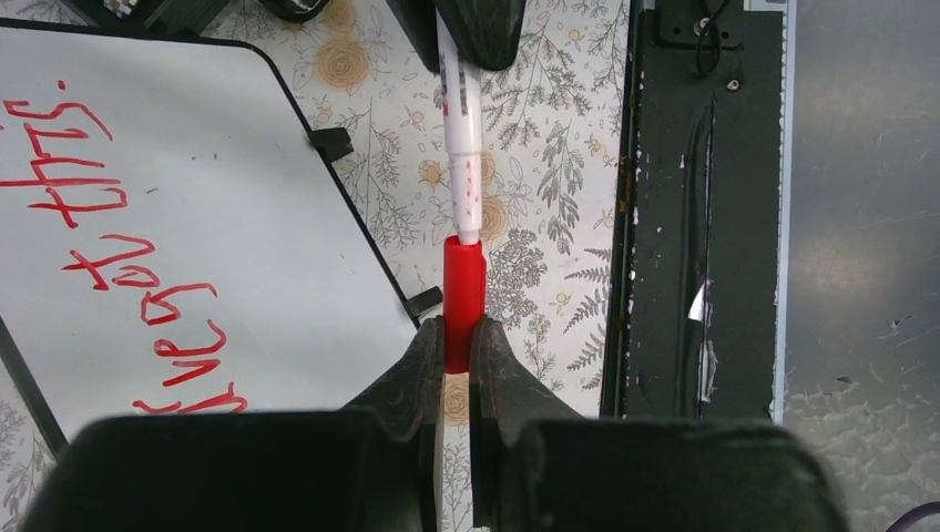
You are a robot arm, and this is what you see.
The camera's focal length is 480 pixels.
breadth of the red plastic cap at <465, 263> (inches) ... 0.5
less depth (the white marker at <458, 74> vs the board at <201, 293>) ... white marker
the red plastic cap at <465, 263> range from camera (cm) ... 13.4
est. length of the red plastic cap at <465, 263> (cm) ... 3.5
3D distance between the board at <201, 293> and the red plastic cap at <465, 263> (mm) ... 195
